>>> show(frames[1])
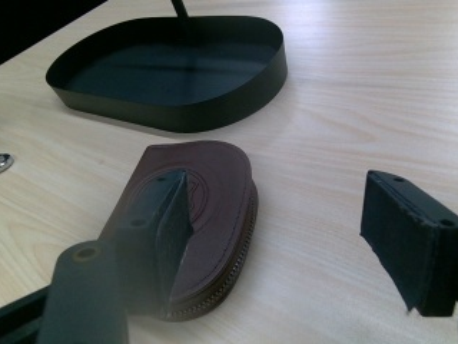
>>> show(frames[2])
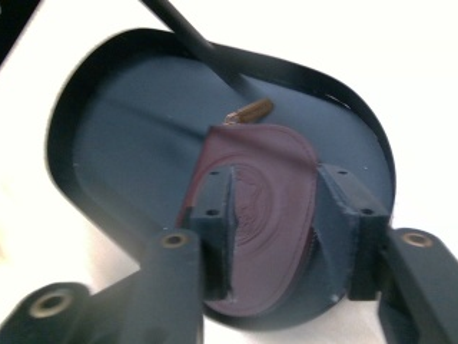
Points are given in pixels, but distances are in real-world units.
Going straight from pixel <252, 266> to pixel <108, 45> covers 23.8 centimetres.
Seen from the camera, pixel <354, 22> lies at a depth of 20.6 centimetres.
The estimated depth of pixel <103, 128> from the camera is 29.9 centimetres.
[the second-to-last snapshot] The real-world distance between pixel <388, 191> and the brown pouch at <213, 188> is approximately 11.1 centimetres.
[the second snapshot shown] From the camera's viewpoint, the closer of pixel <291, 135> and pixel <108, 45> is pixel <291, 135>.
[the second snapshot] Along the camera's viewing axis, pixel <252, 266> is 17.5 centimetres out.
